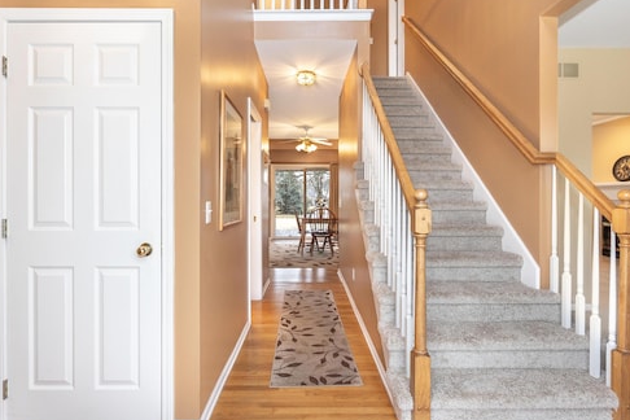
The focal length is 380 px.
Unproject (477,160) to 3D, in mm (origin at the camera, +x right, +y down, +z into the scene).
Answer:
(1416, -439, 3293)

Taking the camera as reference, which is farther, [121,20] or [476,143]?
[476,143]

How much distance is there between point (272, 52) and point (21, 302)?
11.3ft

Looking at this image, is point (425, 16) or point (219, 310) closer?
point (219, 310)

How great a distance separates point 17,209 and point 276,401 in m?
1.80

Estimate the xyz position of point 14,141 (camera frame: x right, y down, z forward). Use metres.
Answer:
(-1.57, -0.36, 1.99)

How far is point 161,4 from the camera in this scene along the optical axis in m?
1.97

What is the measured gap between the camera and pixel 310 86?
17.7 feet

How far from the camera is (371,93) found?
3061 millimetres

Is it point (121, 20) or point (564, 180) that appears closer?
point (121, 20)

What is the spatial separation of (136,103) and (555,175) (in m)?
2.52

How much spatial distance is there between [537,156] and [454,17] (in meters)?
2.04

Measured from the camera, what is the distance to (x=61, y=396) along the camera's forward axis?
204 cm

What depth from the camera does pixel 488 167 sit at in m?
3.13

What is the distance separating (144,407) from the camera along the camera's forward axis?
2036 mm

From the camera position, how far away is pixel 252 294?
15.4 feet

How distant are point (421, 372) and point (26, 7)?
9.08 feet

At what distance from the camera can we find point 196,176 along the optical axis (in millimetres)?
2005

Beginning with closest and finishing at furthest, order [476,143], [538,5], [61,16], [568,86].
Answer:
[61,16] → [538,5] → [476,143] → [568,86]

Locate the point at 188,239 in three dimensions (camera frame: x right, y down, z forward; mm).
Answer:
(-664, 150, 2013)

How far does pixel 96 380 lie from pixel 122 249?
70 centimetres

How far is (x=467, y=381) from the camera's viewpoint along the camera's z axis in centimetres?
209

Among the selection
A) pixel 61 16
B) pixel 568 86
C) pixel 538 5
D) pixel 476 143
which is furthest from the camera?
pixel 568 86
